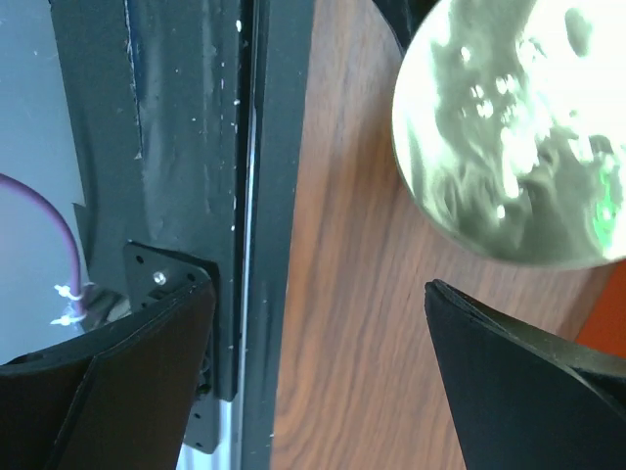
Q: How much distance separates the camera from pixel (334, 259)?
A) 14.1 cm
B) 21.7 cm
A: B
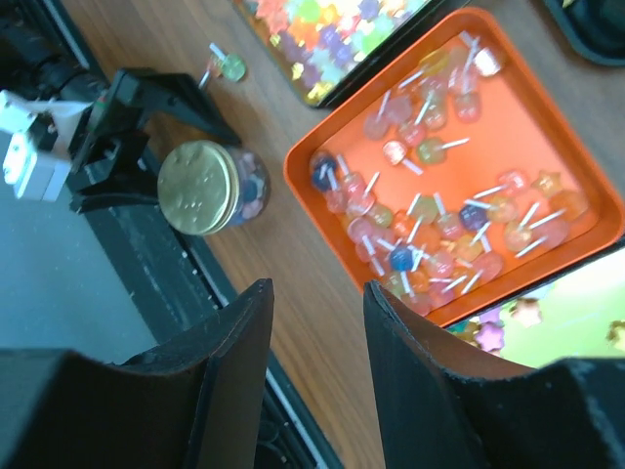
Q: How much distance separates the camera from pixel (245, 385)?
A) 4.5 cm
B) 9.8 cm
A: B
